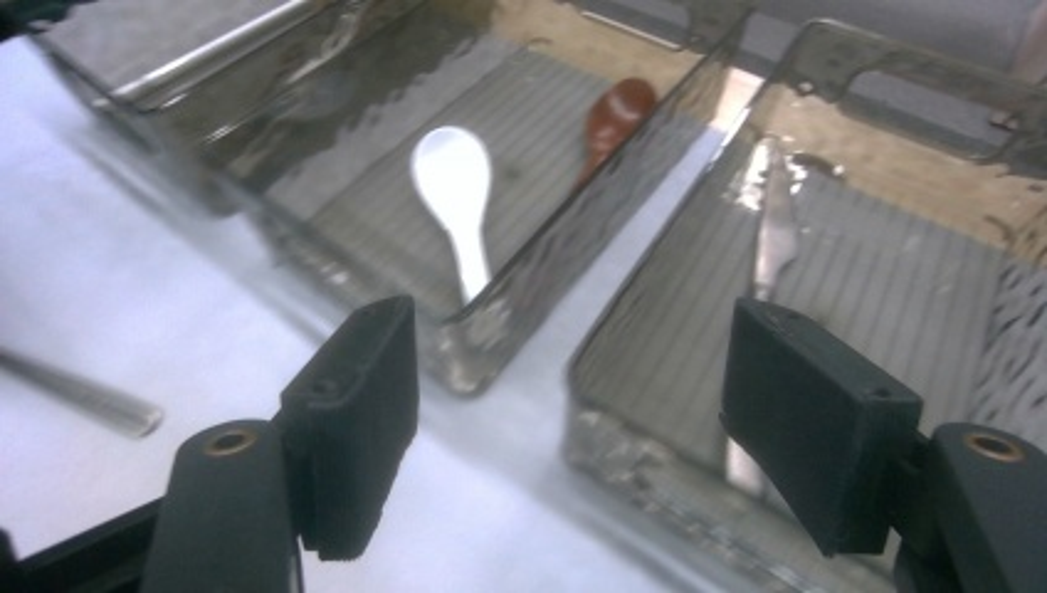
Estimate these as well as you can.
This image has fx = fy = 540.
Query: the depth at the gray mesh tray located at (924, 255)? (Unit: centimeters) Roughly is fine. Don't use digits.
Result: twenty-nine centimetres
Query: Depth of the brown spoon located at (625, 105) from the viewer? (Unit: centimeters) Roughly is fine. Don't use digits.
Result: thirty-two centimetres
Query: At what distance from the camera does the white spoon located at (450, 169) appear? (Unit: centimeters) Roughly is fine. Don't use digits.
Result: thirty centimetres
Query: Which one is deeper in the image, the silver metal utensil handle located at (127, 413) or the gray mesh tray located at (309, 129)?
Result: the gray mesh tray
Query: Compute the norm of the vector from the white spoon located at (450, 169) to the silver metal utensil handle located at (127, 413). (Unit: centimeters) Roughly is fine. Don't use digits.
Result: twenty centimetres
